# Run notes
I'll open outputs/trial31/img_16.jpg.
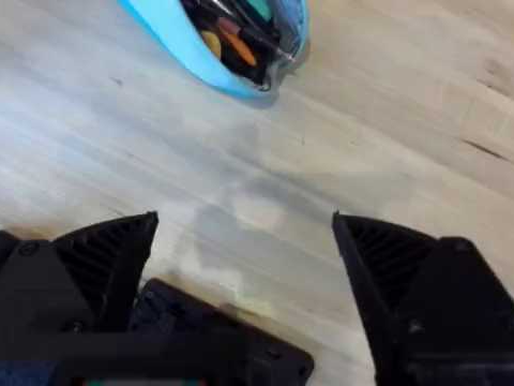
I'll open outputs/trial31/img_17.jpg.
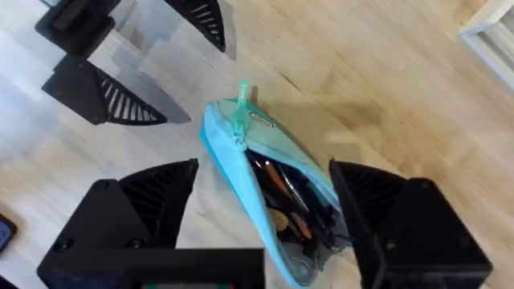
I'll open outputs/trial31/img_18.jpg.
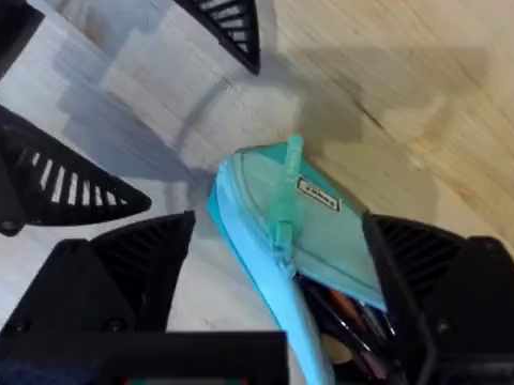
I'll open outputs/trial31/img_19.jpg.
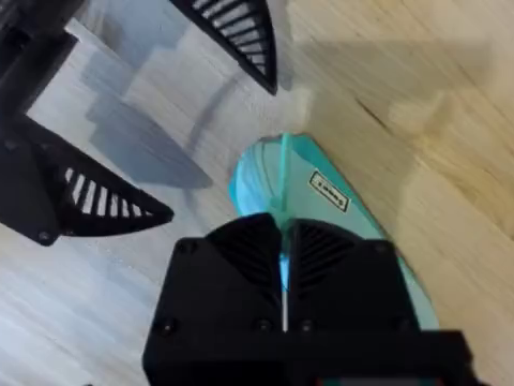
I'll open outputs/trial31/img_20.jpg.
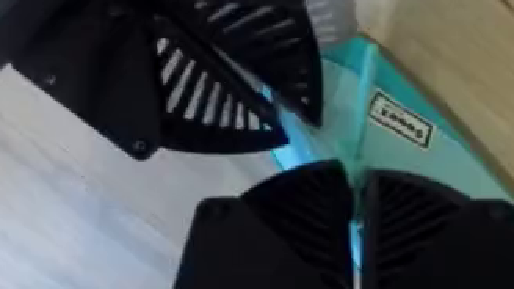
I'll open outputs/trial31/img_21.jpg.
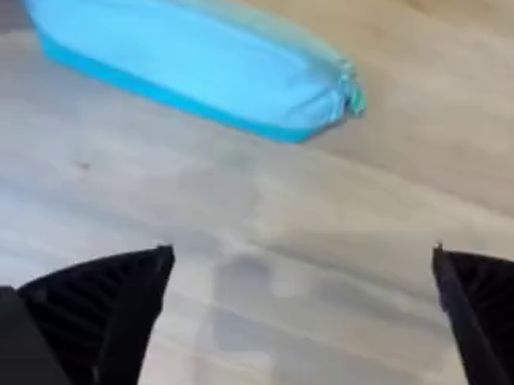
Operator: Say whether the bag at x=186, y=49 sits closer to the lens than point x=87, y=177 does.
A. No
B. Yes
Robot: B. Yes
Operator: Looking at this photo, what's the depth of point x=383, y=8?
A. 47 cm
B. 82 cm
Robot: A. 47 cm
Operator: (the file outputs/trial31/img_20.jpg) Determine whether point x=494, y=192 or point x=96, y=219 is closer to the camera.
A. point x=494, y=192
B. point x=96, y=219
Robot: A. point x=494, y=192
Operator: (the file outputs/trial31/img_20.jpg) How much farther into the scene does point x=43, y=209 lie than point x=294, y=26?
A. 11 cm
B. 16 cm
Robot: B. 16 cm
